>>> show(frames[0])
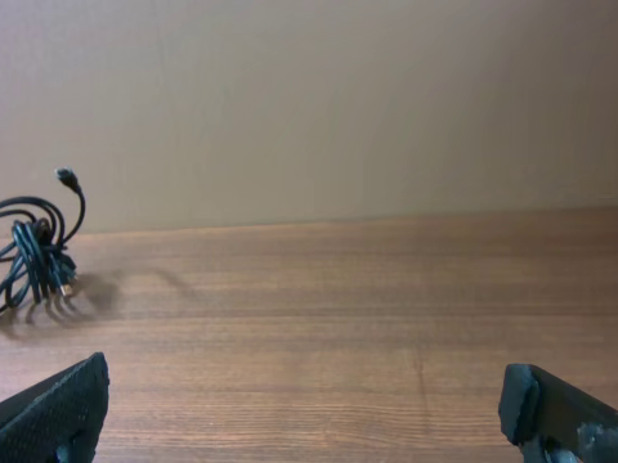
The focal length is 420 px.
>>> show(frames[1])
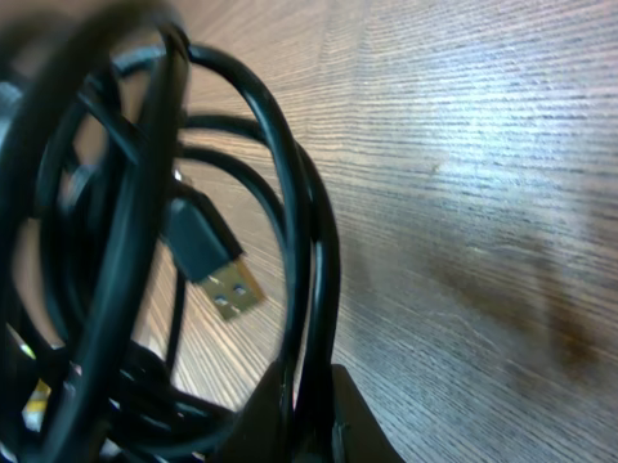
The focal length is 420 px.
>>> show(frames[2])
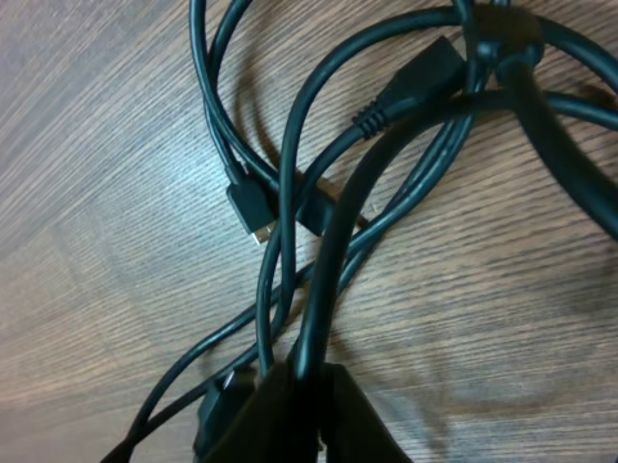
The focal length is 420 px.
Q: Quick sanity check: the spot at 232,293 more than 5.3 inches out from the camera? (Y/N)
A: Y.
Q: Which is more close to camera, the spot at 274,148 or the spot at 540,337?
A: The spot at 540,337 is nearer.
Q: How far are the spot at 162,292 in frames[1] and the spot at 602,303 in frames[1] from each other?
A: 17.5 inches or so.
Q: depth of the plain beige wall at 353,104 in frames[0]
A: 22.0 inches or so.
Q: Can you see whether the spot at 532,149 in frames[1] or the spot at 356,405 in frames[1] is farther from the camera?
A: The spot at 532,149 in frames[1] is the more distant one.
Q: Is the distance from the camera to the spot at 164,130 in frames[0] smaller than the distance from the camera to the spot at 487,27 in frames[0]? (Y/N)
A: N.
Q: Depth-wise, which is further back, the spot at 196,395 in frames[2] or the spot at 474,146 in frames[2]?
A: The spot at 196,395 in frames[2] is more distant.
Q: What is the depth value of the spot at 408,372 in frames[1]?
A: About 6.6 inches.
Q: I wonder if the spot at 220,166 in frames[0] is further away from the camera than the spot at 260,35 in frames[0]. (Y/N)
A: Y.
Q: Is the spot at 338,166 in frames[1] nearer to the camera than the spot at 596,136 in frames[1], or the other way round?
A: Should be the spot at 596,136 in frames[1].
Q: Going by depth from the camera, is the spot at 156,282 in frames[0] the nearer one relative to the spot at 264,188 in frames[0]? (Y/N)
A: Y.
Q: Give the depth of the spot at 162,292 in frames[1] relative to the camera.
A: Approximately 18.8 inches.
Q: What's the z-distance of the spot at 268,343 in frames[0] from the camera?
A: It's 15.4 inches away.
